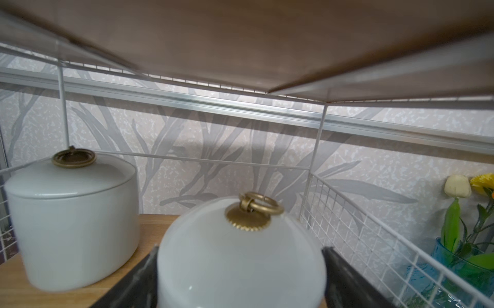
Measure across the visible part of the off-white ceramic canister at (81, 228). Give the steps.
Actual size ≈ 9.7 cm
Edges: (63, 151), (94, 281)
Size in pixels = √((94 − 63)² + (281 − 151)²) = 134 px
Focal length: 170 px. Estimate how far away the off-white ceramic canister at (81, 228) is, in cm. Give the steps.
Distance from the camera = focal length × actual size ÷ size in pixels = 170 × 9.7 ÷ 134 = 12.3 cm
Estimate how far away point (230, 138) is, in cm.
40.6
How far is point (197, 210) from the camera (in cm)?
8.3
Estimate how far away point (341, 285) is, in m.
0.076
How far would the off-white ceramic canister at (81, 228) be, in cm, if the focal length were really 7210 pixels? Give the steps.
Distance from the camera = focal length × actual size ÷ size in pixels = 7210 × 9.7 ÷ 134 = 521.9 cm
